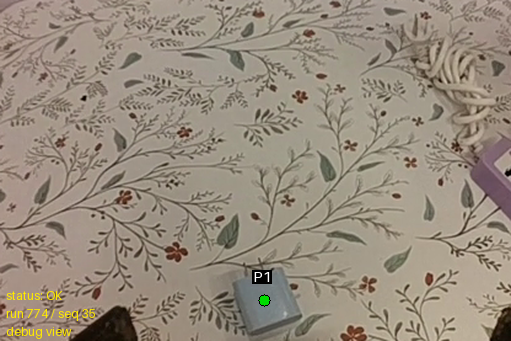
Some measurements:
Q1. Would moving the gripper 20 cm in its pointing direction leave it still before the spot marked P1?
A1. No

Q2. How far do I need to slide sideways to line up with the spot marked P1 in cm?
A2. Left 3.7 cm

